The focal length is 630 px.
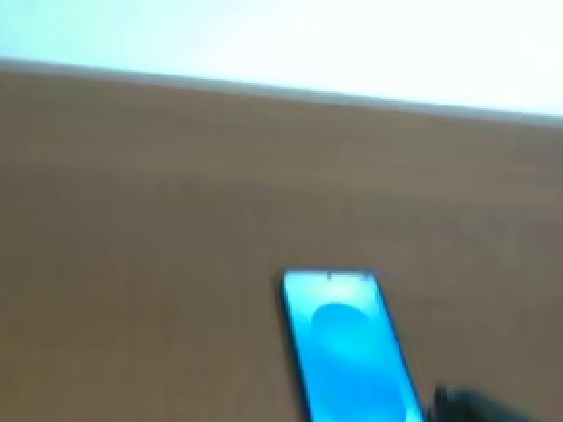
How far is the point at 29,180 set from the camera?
489 mm

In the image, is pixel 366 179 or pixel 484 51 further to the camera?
pixel 484 51

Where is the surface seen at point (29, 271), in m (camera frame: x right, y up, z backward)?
(-0.180, -0.045, -0.429)

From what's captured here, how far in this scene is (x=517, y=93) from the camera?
28.58 inches

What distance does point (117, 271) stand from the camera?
450 millimetres

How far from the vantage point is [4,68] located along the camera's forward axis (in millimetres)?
578

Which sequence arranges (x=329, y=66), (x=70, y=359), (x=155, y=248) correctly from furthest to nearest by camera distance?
(x=329, y=66) → (x=155, y=248) → (x=70, y=359)

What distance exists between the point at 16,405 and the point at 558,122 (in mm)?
619

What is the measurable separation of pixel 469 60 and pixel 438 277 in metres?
0.268

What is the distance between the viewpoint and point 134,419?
1.244 feet

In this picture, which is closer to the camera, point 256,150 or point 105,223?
point 105,223

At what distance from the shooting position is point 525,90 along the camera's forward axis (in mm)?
725

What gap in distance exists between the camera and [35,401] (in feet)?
1.207

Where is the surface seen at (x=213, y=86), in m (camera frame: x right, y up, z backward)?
(-0.070, 0.127, -0.637)

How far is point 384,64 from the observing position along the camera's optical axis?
2.214 feet

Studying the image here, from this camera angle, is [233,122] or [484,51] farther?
[484,51]

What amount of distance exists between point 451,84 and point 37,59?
0.434m

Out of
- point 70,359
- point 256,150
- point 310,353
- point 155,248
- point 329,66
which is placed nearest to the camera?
point 70,359

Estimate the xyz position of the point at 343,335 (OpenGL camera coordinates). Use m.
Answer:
(0.040, -0.086, -0.453)

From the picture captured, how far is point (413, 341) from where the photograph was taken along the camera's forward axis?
1.572ft

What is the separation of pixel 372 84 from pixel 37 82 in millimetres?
347

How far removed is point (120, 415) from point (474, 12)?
0.499 m

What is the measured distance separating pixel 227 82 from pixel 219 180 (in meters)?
0.147
